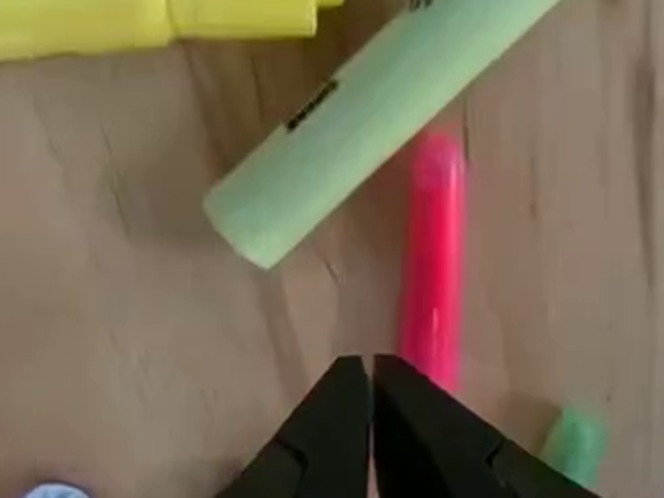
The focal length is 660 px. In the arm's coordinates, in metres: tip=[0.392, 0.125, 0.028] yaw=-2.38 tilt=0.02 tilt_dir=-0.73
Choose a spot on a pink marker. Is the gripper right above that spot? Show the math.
Pink marker: at (432, 260)
Where the gripper would land: (362, 302)
Offset right in the image ~ 0.014 m
Offset up in the image ~ 0.010 m
Image right, in the arm's axes = (cos(yaw), sin(yaw)) = (cos(-2.38), sin(-2.38)) = (-0.724, -0.690)
Image up, in the arm's axes = (-sin(yaw), cos(yaw)) = (0.690, -0.724)
Move = offset right * image right + offset up * image up = 0.014 * (-0.724, -0.690) + 0.010 * (0.690, -0.724) = (-0.003, -0.017) m
New position = tip + move = (0.392, 0.125) + (-0.003, -0.017) = (0.389, 0.108) m
Length of the move = sqrt((-0.003)**2 + (-0.017)**2) = 0.017 m
Lined up (within 0.02 m)? 0.017 < 0.02, so yes
